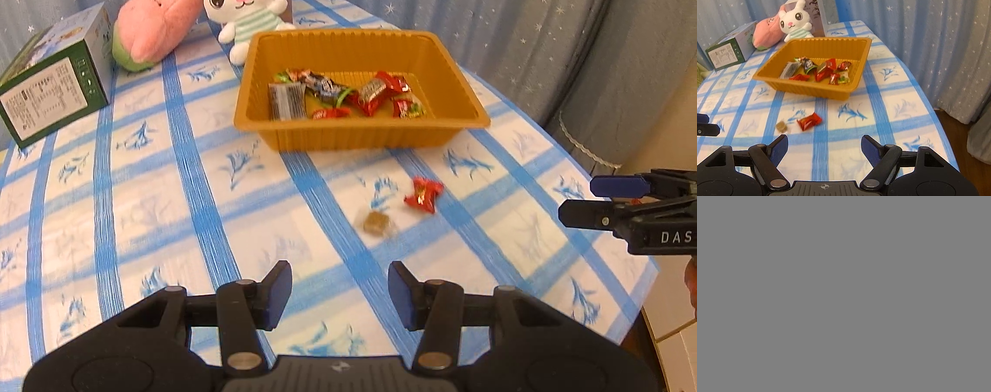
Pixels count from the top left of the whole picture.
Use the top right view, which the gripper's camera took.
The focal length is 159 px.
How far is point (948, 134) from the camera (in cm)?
93.2
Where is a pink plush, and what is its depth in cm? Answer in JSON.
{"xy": [768, 33], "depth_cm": 60.8}
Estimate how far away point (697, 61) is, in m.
1.192
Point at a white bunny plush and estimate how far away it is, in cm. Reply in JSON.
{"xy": [795, 20], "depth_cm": 50.7}
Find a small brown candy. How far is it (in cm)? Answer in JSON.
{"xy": [781, 126], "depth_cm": 32.0}
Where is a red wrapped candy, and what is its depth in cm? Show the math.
Position in the image: (809, 121)
Opposite edges: (799, 126), (820, 117)
Size in the image = sqrt((820 - 799)^2 + (126 - 117)^2) = 23 px
Real size: about 4.6 cm
Depth = focal length * real size / size in the image = 159 * 4.6 / 23 = 31.8 cm
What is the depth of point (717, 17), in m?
0.874
